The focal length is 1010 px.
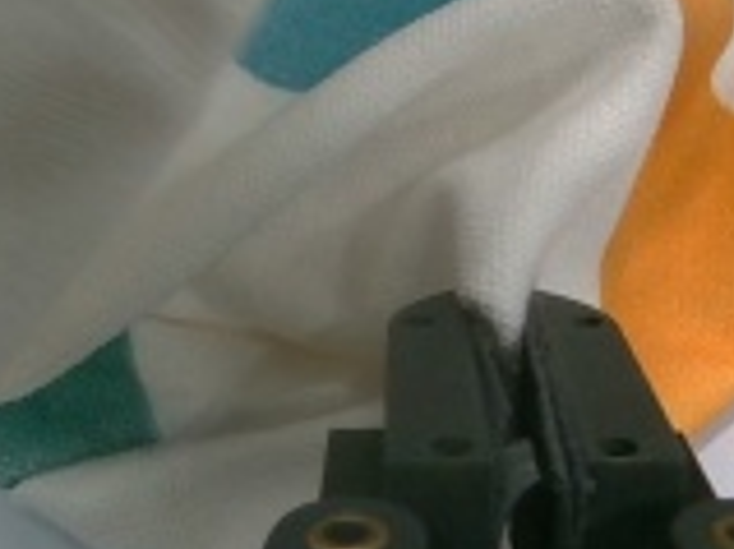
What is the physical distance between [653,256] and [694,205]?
0.038 ft

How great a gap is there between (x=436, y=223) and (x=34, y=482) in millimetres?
53

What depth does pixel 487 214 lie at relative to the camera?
10.6 cm

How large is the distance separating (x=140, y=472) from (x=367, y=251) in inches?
1.40

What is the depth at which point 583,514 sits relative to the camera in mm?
76

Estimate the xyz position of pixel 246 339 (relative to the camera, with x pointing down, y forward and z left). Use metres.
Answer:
(0.008, 0.122, 0.014)

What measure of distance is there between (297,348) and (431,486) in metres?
0.049

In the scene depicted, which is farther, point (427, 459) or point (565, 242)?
point (565, 242)

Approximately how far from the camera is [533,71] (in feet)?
0.355

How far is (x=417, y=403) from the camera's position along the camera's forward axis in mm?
85

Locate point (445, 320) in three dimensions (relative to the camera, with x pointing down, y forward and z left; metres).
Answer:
(0.005, 0.101, -0.008)

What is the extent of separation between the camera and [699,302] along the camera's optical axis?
13.0cm

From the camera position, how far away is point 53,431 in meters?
0.113

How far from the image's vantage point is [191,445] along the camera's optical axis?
11.6 cm

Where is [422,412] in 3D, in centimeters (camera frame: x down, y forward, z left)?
(1.2, 8.4, -0.5)

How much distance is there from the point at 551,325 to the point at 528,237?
0.038 feet

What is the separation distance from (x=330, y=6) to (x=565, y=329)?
0.128 feet

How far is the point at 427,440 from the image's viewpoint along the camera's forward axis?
0.080m

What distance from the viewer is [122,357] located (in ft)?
0.379
